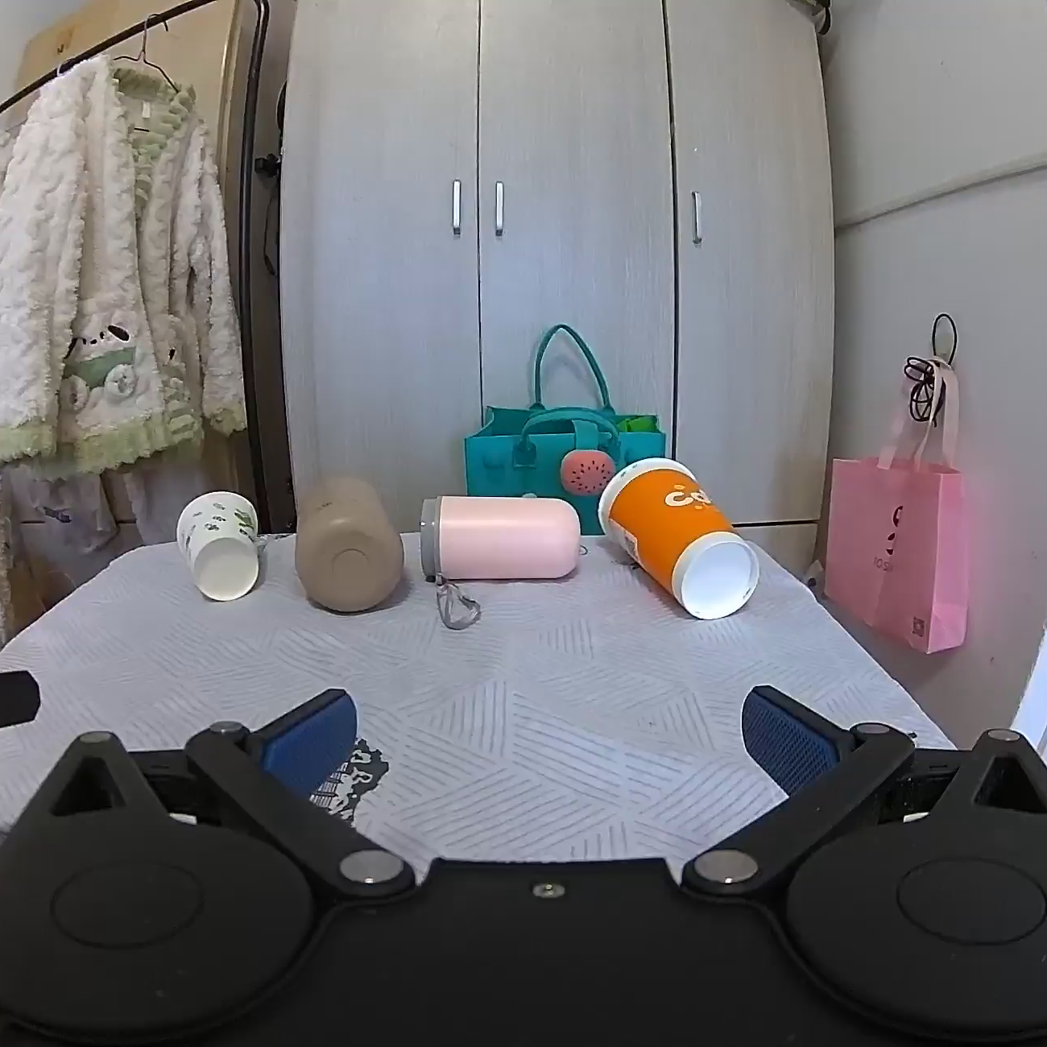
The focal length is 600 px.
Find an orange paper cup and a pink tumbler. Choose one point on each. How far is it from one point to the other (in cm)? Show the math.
Orange paper cup: at (652, 506), depth ≈ 42.6 cm
Pink tumbler: at (469, 535), depth ≈ 41.8 cm
Offset in the image plane ≈ 13.2 cm
Depth offset = 42.6 - 41.8 = 0.8 cm
Total distance = √(offset in the image plane² + depth offset²) = √(13.2² + 0.8²) = 13.2 cm
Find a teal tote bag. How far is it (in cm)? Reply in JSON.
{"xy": [514, 456], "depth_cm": 84.6}
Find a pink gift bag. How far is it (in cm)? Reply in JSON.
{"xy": [899, 528], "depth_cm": 80.2}
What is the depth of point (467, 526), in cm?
41.8
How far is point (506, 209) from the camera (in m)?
0.890
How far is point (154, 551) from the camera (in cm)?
48.5
